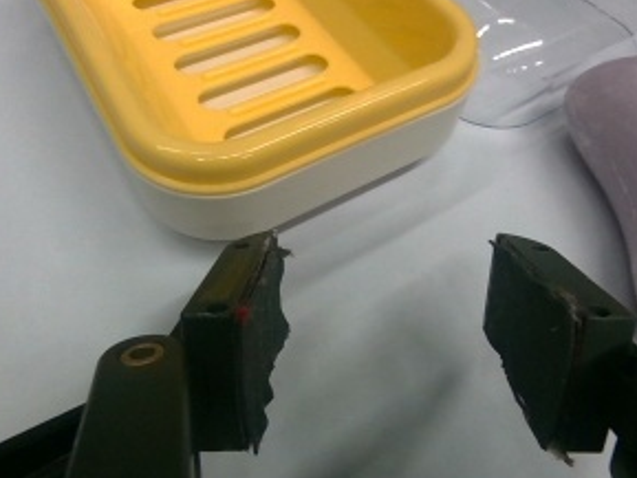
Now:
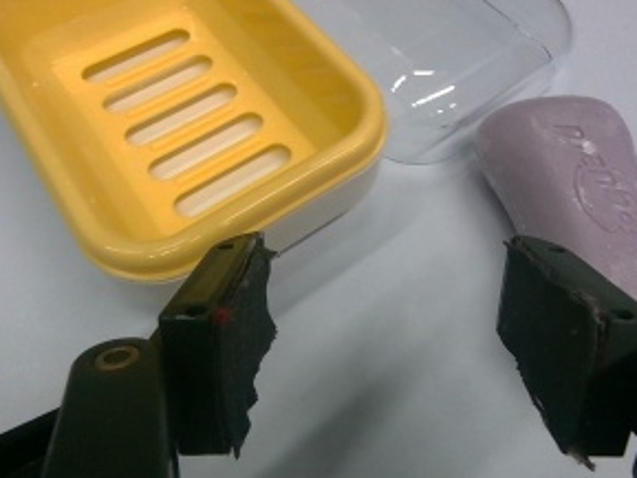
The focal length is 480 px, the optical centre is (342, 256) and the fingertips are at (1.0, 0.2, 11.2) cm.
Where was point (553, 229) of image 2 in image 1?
out of view
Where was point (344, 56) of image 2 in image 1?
out of view
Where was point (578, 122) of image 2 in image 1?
out of view
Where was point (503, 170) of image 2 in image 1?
[604, 126]
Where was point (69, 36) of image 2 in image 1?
out of view
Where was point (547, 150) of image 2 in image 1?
out of view
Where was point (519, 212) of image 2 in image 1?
[619, 173]
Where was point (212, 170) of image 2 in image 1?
[268, 106]
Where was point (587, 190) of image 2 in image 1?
out of view
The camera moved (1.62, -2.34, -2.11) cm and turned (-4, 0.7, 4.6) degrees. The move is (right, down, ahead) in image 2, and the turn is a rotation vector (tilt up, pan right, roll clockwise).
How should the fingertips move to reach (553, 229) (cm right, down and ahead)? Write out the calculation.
Match in image 1: out of view, so can't triangulate
Estimated depth ~ 13.5 cm
Right of the camera = (x - centre x) * depth / focal length = (553 - 342) * 13.5 / 480 = 5.9 cm
Down from the camera = (y - centre y) * depth / focal length = (229 - 256) * 13.5 / 480 = -0.8 cm
From the fingertips = (right, down, depth) - fingertips = (5.9, -0.8, 13.5) - (1.0, 0.2, 11.2) = (4.9, -1.0, 2.3) cm
Between the fingers? no
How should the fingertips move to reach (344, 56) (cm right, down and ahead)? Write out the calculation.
Match in image 1: out of view, so can't triangulate
Estimated depth ~ 14.7 cm
Right of the camera = (x - centre x) * depth / focal length = (344 - 342) * 14.7 / 480 = 0.1 cm
Down from the camera = (y - centre y) * depth / focal length = (56 - 256) * 14.7 / 480 = -6.1 cm
From the fingertips = (right, down, depth) - fingertips = (0.1, -6.1, 14.7) - (1.0, 0.2, 11.2) = (-0.9, -6.3, 3.5) cm
Between the fingers? no
